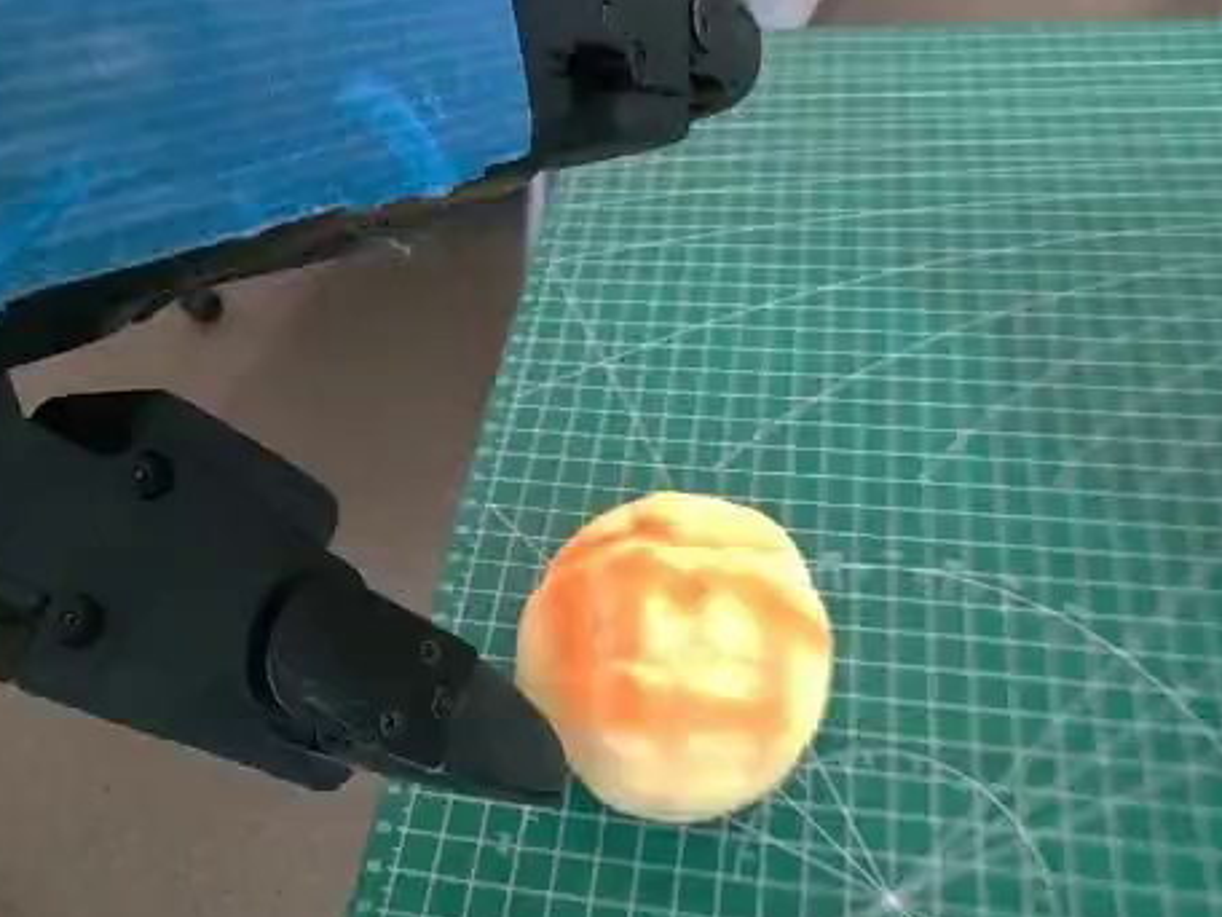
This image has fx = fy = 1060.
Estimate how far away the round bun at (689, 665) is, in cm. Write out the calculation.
True size ≈ 7.2 cm
Opposite edges: (593, 517), (771, 792)
Apparent size = √((771 − 593)² + (792 − 517)²) = 328 px
Depth = focal length × true size / apparent size = 1060 × 7.2 / 328 = 23.3 cm
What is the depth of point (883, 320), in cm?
32.5
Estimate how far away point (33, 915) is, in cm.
103.7
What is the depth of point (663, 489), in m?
0.299
